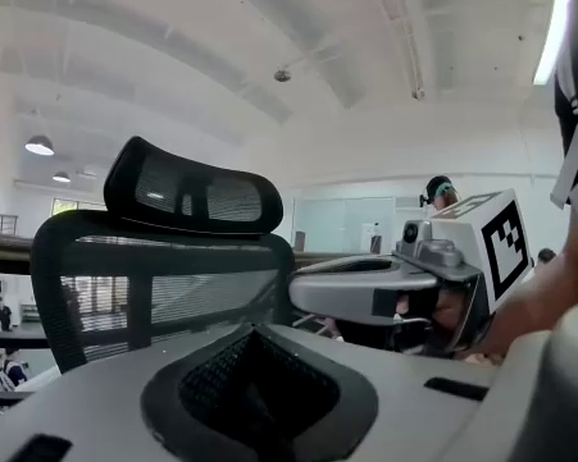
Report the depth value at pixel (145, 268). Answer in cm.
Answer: 25.0 cm
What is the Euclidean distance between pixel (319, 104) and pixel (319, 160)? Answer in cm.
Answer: 108.0 cm
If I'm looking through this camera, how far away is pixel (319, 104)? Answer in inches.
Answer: 129.1 in
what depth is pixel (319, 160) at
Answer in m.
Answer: 3.543 m
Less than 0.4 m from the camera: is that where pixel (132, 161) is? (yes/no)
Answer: yes
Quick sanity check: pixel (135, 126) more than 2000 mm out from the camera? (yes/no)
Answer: yes
